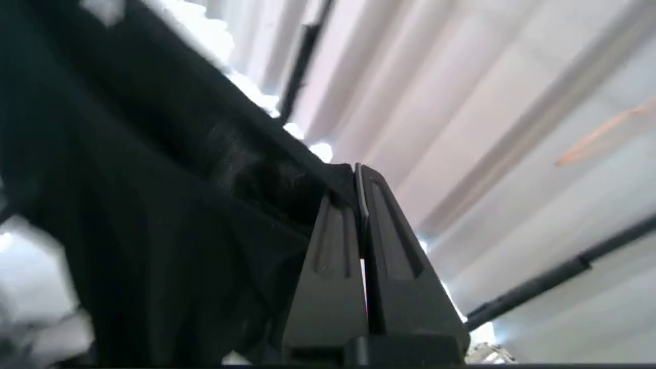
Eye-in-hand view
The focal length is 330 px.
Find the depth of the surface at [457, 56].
101.6 centimeters
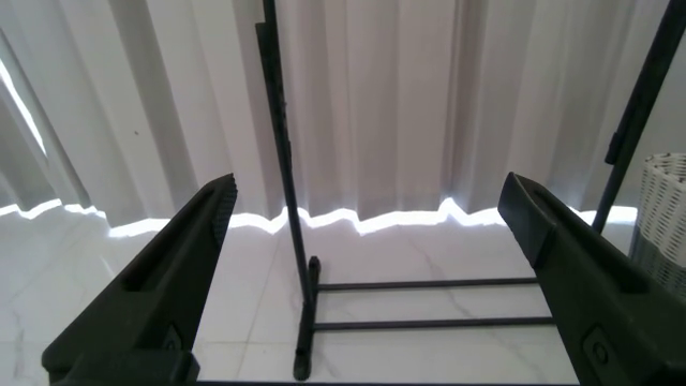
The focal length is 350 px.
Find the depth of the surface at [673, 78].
106.6 centimeters
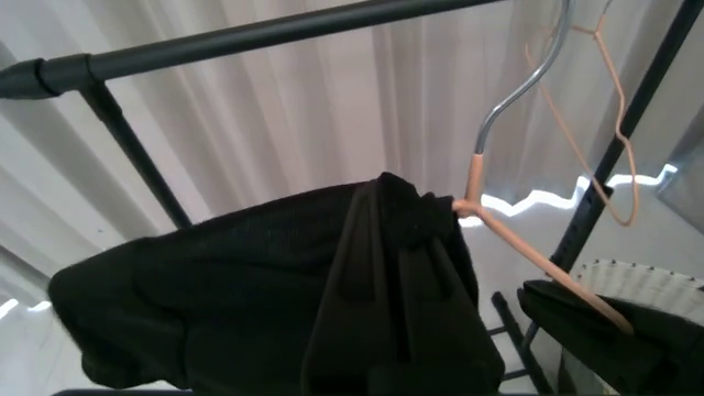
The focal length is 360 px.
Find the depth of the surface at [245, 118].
99.9 centimeters
